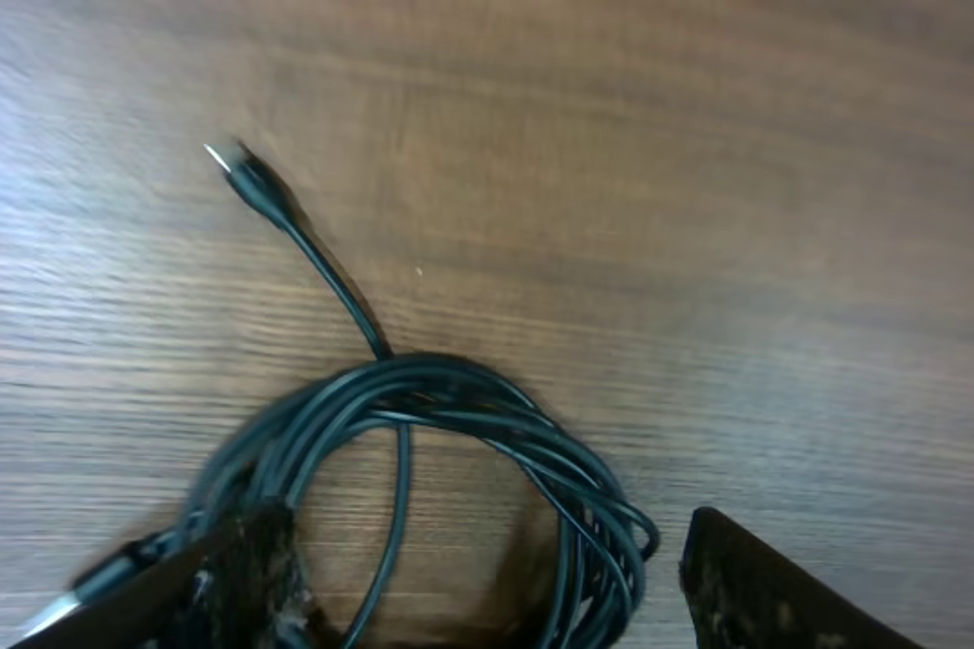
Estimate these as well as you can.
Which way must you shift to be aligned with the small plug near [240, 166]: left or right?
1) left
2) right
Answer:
1) left
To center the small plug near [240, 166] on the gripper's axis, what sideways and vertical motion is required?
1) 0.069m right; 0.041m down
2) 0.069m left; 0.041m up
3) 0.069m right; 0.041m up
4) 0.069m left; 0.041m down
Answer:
2) 0.069m left; 0.041m up
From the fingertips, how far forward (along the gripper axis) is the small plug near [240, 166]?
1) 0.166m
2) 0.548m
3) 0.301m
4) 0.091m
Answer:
4) 0.091m
